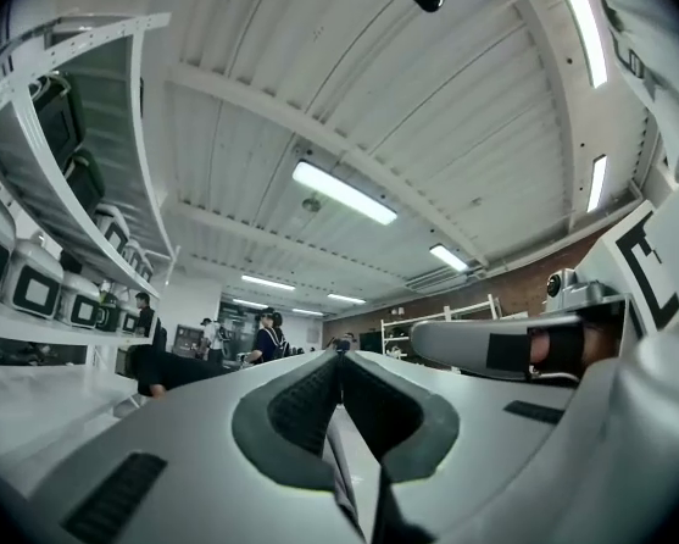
[request] Estimate how far from the lens point x=438, y=242 is. Round it.
[reply] Point x=438, y=242 has a depth from the camera of 3.0 m.
[request] Estimate how far from the lens point x=489, y=259 is. Round it.
[reply] Point x=489, y=259 has a depth from the camera of 3.5 m.
[request] Estimate how far from the lens point x=404, y=170 is. Round it.
[reply] Point x=404, y=170 has a depth from the camera of 1.8 m.
[request] Estimate how far from the lens point x=351, y=301 is. Round it.
[reply] Point x=351, y=301 has a depth from the camera of 5.1 m.
[request] Estimate how far from the lens point x=335, y=126 is. Round it.
[reply] Point x=335, y=126 has a depth from the camera of 1.4 m.
[request] Estimate how far from the lens point x=452, y=203 is. Round it.
[reply] Point x=452, y=203 has a depth from the camera of 2.2 m.
[request] Checking: how far is point x=187, y=189 from my camera right now? Round it.
[reply] Point x=187, y=189 is at a depth of 2.0 m.
[request] how far away is point x=452, y=203 from point x=404, y=170
Round it.
[reply] Straight-line distance, point x=404, y=170 to point x=452, y=203: 0.9 m.
